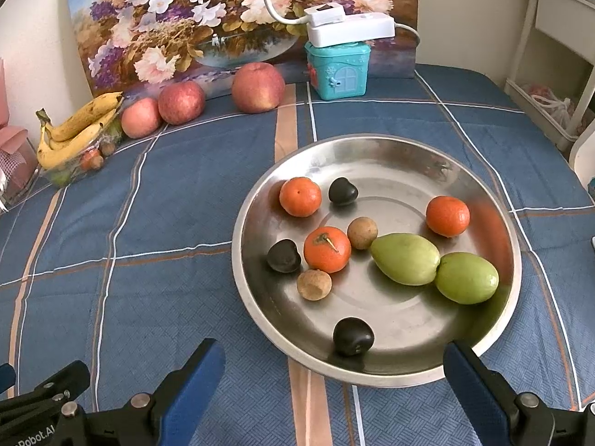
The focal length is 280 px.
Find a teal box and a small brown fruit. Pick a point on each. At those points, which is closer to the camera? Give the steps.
Teal box: at (339, 67), depth ≈ 31.9 cm
Small brown fruit: at (314, 284), depth ≈ 20.4 cm
Compare the depths: 20.4 < 31.9
Closer to the camera: small brown fruit
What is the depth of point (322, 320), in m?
0.210
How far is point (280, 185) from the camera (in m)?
0.252
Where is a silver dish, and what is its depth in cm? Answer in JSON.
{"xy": [398, 175], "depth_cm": 27.6}
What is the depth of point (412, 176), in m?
0.273
